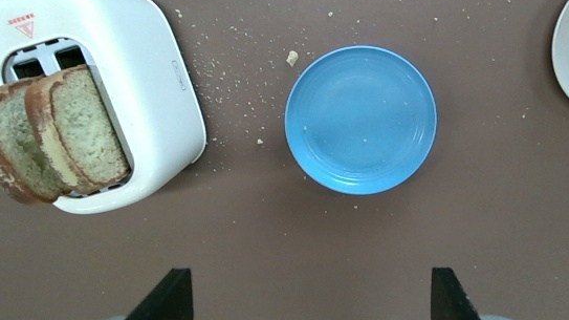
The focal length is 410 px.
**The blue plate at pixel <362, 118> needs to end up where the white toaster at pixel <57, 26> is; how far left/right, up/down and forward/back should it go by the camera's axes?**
11.3 inches left / 3.2 inches up / 7.2 inches back.

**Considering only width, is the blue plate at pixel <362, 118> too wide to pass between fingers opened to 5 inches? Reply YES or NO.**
YES.

